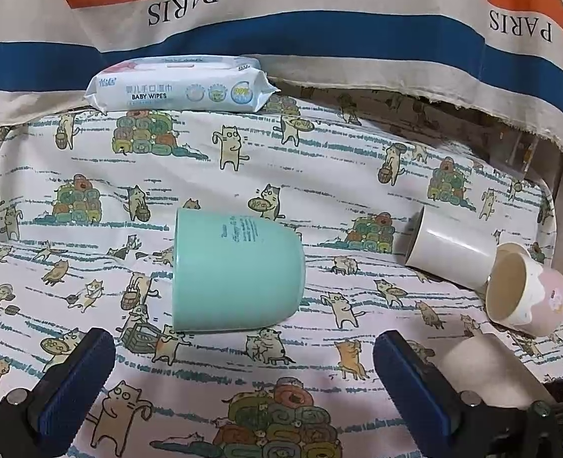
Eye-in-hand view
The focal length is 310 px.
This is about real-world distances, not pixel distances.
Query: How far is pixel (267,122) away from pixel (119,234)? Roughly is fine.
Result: Around 22 cm, point to point.
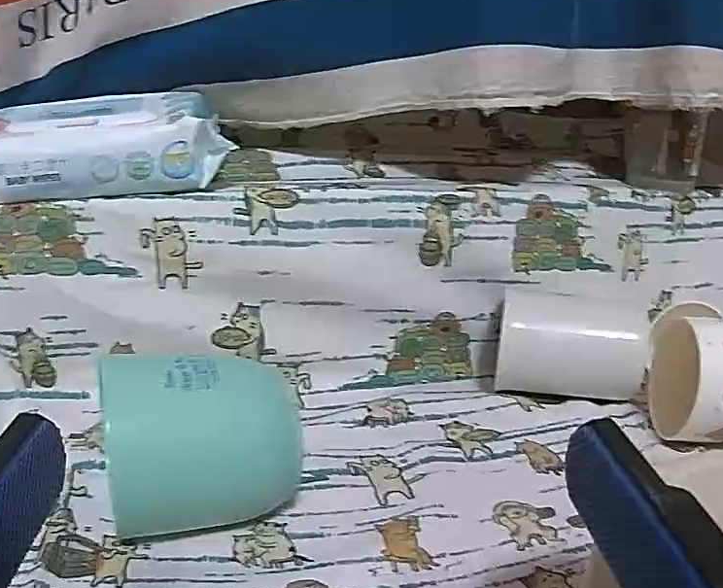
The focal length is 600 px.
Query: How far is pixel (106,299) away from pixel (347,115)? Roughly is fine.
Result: Around 24 cm, point to point.
